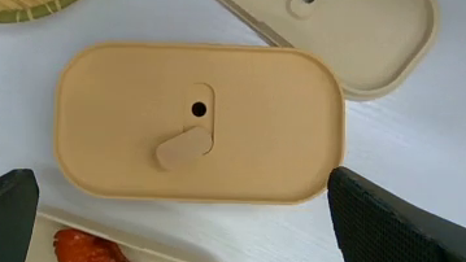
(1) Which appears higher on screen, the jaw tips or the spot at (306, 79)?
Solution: the spot at (306, 79)
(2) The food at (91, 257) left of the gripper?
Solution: yes
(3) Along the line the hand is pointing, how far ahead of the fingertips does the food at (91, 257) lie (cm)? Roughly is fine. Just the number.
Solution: 6
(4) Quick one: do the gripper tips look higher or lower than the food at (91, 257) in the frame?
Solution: higher
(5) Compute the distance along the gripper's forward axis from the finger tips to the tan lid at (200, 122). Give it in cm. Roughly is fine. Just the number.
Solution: 13
